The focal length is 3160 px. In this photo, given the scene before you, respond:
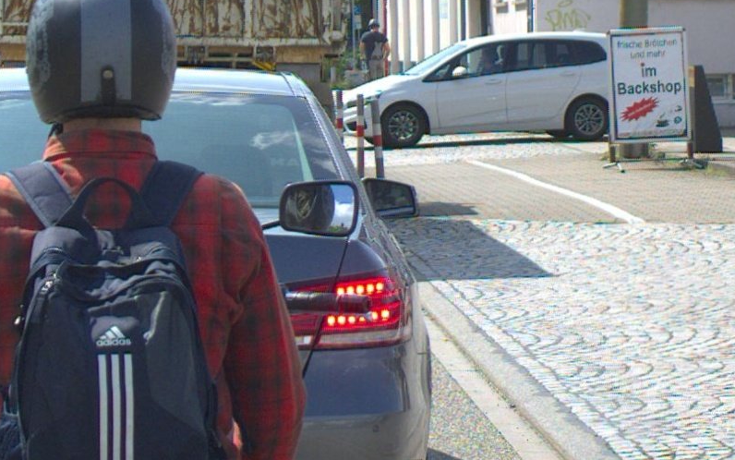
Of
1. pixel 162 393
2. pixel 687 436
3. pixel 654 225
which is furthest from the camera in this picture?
pixel 654 225

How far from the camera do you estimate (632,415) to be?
12979 mm

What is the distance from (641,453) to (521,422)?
4.46 feet

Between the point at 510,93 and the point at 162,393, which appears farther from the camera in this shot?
the point at 510,93

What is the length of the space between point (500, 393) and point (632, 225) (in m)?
10.8

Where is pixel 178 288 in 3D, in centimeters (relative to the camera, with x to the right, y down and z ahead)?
(-28, 9, 471)

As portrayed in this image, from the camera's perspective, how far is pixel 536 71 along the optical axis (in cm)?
4650

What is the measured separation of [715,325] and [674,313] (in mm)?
636

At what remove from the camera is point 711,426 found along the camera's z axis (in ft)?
41.4

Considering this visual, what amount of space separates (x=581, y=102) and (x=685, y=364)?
3187cm

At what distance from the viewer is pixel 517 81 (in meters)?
46.4

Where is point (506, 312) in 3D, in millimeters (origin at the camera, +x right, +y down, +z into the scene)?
(778, 460, 17858)

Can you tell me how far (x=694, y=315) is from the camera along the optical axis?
17.3 metres

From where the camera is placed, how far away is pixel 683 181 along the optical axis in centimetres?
3160

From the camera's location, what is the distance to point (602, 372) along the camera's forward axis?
48.0 ft

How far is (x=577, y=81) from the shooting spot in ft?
153

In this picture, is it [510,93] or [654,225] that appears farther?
[510,93]

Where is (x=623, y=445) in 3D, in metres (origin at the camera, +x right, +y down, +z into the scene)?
(0.97, 0.81, 12.12)

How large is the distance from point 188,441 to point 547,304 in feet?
45.7

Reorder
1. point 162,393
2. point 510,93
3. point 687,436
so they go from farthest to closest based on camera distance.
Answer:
point 510,93
point 687,436
point 162,393

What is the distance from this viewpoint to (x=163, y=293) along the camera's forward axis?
464 centimetres

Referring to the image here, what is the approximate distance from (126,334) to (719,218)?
69.1 feet
